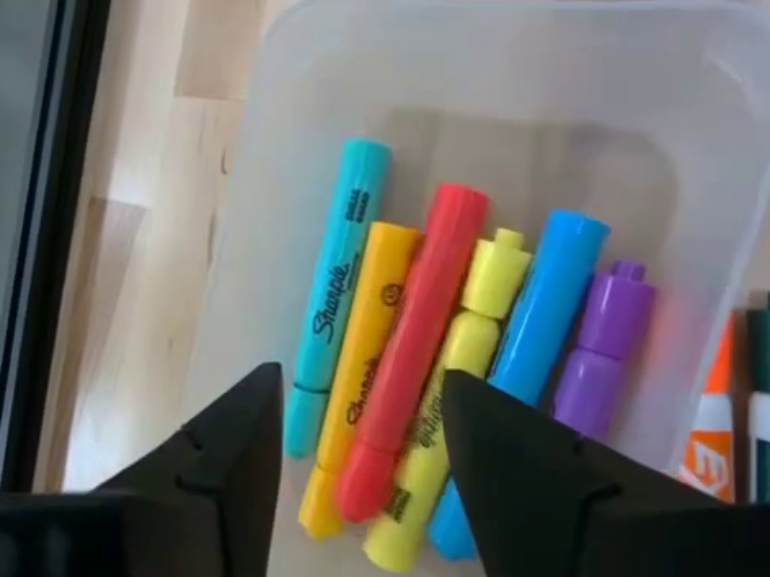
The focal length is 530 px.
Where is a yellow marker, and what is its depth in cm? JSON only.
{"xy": [392, 245], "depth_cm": 18.6}
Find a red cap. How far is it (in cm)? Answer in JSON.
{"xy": [457, 217], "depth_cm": 17.8}
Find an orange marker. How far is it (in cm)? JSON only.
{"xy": [708, 466], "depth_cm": 14.5}
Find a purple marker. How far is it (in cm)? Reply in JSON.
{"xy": [620, 300], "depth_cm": 15.6}
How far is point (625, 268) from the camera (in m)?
0.158
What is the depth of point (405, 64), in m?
0.206
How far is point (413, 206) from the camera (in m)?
0.201
